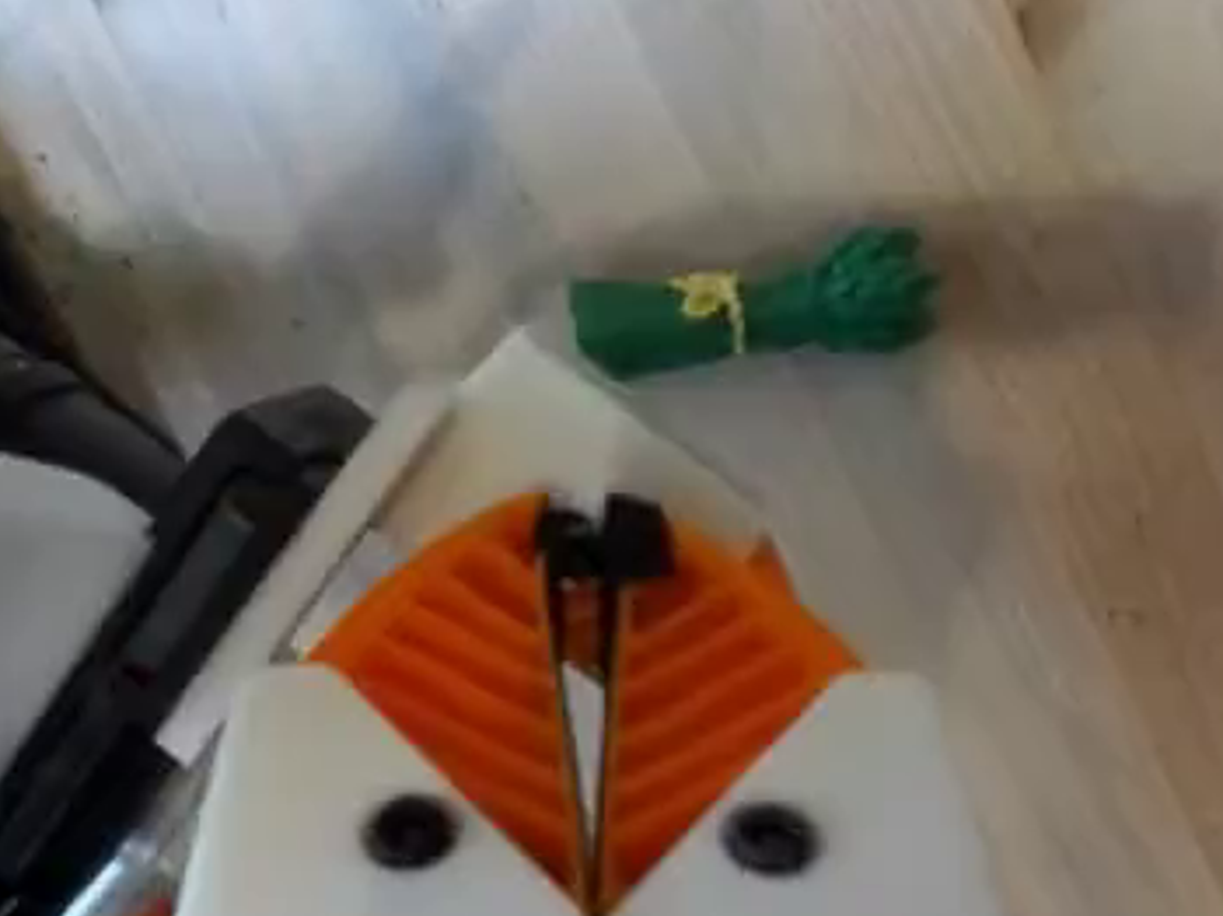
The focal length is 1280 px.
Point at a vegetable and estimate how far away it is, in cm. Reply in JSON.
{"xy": [763, 302], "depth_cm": 35.2}
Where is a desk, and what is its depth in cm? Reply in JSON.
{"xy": [480, 82], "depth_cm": 37.2}
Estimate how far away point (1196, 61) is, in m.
0.350
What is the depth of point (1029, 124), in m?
0.357
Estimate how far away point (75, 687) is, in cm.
19.6
